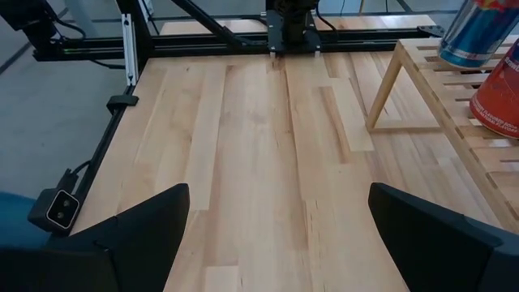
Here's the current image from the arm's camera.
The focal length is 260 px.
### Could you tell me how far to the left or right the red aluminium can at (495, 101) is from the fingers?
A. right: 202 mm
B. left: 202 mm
A

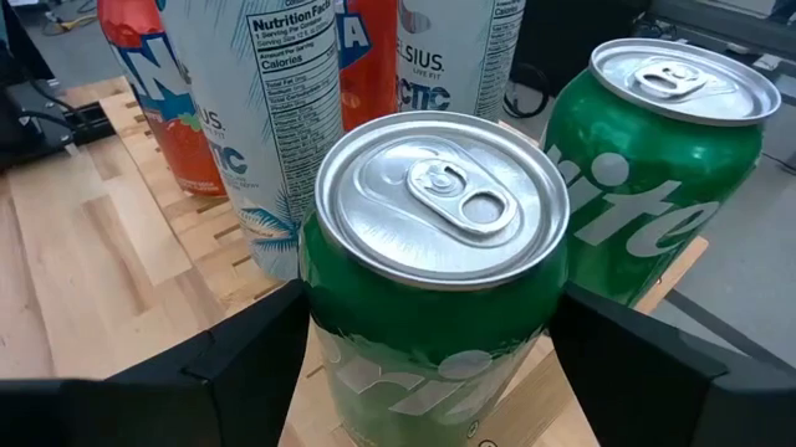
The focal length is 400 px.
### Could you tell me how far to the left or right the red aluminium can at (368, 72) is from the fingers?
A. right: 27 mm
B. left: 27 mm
B

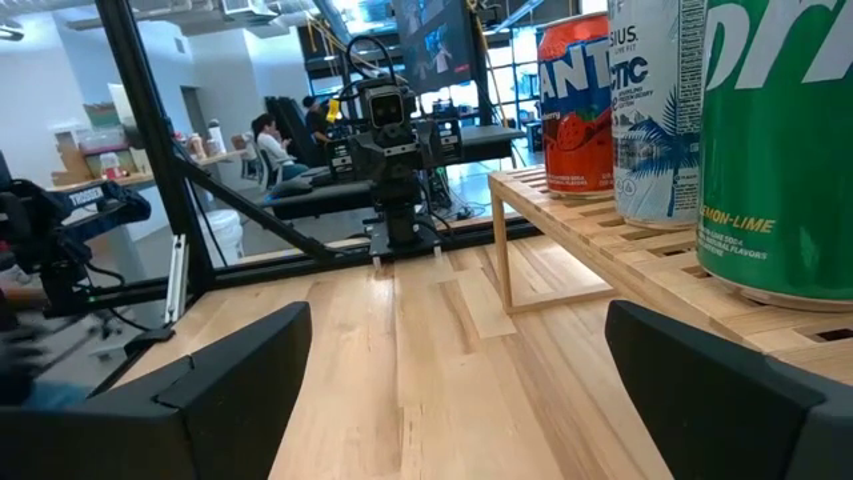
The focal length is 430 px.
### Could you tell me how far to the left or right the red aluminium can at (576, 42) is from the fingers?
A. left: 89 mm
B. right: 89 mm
B

